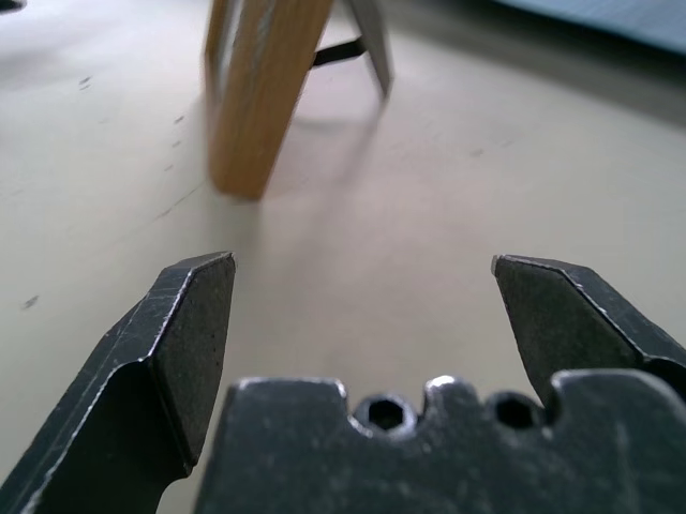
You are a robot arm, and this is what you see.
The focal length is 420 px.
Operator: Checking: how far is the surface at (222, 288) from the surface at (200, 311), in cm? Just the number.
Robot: 1.7
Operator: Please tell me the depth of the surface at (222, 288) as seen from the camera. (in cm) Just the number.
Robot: 9.4
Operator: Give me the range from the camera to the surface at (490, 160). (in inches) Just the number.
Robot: 8.9
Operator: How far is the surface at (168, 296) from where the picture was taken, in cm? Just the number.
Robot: 7.1
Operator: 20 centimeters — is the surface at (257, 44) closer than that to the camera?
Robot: yes
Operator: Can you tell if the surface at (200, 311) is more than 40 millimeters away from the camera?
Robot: yes
